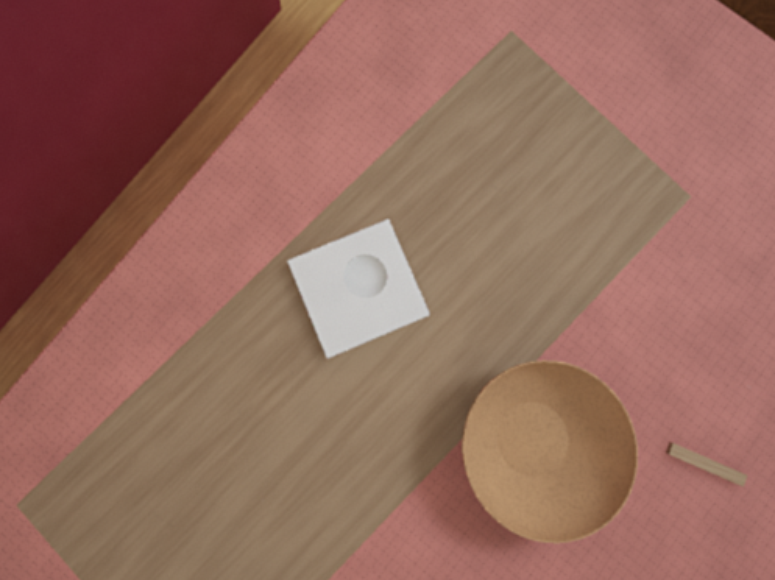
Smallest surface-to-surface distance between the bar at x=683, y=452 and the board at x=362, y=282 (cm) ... 22 cm
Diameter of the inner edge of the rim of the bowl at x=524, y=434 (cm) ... 13 cm
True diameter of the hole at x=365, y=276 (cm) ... 4 cm
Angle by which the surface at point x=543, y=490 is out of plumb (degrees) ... 60°
